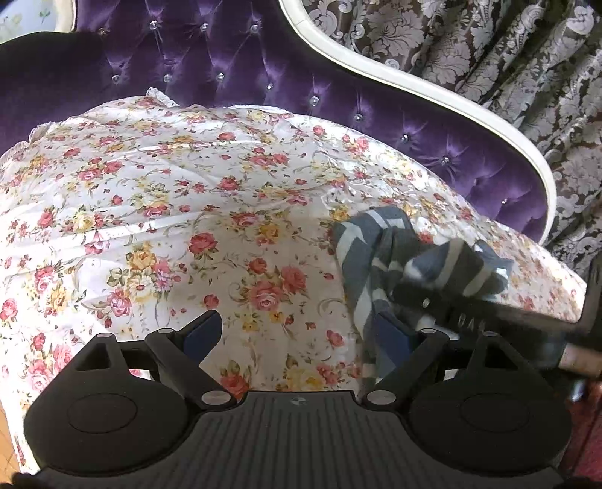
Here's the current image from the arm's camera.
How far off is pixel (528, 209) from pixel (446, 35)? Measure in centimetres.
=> Around 44.1 centimetres.
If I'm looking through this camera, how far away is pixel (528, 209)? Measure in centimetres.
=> Around 50.4 centimetres.
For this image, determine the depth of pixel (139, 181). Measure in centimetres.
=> Around 27.3 centimetres.
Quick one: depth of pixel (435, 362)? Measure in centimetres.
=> Around 7.6 centimetres.
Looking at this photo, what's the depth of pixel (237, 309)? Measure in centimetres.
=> Around 21.4 centimetres.
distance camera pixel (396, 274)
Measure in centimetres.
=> Around 26.9 centimetres.
